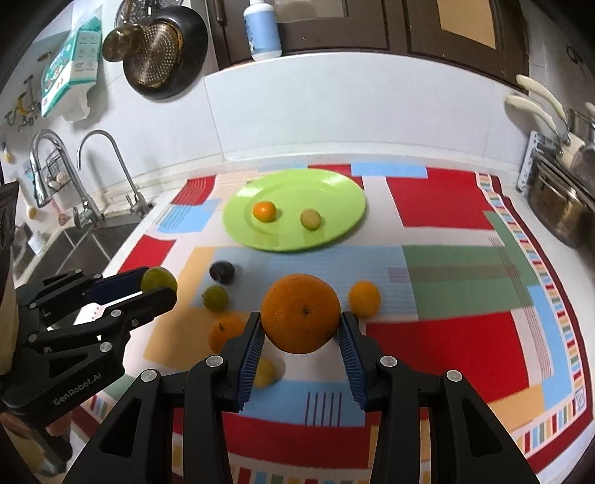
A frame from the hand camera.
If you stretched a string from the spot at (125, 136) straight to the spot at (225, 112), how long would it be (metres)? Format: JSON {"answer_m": 0.31}
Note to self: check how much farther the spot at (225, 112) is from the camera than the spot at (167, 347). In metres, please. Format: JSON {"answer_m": 0.17}
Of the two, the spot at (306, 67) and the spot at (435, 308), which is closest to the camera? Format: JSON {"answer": "spot at (435, 308)"}
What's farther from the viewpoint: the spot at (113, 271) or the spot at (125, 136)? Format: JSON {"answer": "spot at (125, 136)"}
